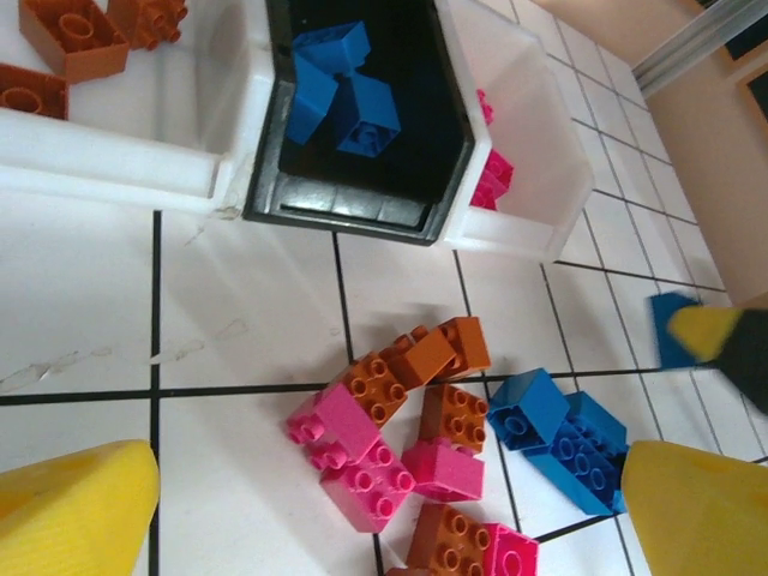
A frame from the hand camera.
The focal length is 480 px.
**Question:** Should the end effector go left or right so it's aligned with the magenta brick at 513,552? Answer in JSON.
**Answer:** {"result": "right"}

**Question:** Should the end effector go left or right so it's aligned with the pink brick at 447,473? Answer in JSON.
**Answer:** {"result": "right"}

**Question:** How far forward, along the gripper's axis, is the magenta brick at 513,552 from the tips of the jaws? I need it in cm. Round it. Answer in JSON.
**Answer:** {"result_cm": 9}

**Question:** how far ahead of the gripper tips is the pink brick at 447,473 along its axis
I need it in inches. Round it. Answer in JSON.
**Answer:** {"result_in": 4}

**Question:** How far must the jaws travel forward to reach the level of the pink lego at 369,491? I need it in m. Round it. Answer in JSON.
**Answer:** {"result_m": 0.08}

